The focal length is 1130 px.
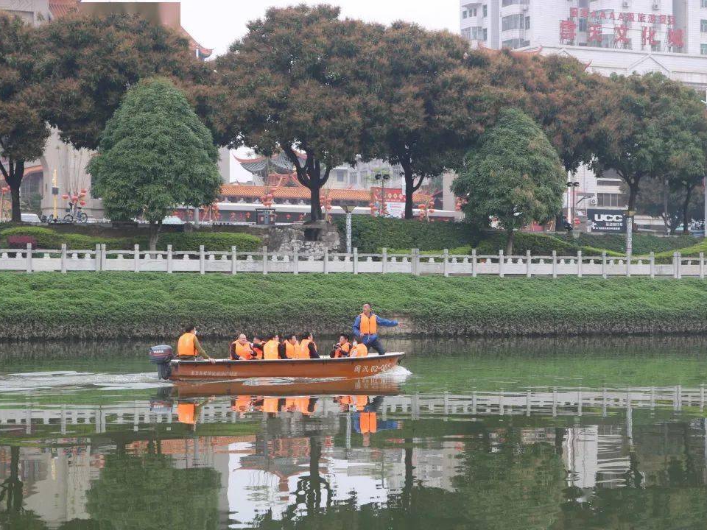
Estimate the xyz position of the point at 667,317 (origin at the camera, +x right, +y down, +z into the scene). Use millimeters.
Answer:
(12956, 2172, 46546)

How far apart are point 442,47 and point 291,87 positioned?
317 inches

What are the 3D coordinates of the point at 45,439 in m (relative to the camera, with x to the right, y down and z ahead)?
(-5.02, 2.85, 18.40)

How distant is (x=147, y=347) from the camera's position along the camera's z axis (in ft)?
118

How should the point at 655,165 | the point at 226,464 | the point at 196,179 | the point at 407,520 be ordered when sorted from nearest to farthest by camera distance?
the point at 407,520, the point at 226,464, the point at 196,179, the point at 655,165

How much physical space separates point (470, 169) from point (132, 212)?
1696 centimetres

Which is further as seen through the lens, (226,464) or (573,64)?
(573,64)

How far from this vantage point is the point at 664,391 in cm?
2579

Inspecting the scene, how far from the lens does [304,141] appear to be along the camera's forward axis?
54972mm

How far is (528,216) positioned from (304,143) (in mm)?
11463

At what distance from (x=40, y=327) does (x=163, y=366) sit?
1313 cm

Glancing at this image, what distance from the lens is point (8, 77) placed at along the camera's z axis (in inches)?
1972

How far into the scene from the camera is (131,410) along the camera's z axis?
22.0m

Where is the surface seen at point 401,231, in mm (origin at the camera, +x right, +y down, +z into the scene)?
(2468, -1714, 57747)

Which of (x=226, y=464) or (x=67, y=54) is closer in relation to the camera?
(x=226, y=464)

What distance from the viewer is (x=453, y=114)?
2172 inches

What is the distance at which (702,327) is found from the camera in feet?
155

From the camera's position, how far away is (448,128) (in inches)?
2195

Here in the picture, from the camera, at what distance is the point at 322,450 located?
58.2 feet

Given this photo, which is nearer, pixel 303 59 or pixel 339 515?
pixel 339 515

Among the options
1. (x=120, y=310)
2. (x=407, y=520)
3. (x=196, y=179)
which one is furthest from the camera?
(x=196, y=179)

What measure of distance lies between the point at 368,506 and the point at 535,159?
42.0m

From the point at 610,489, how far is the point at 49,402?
12.4 metres
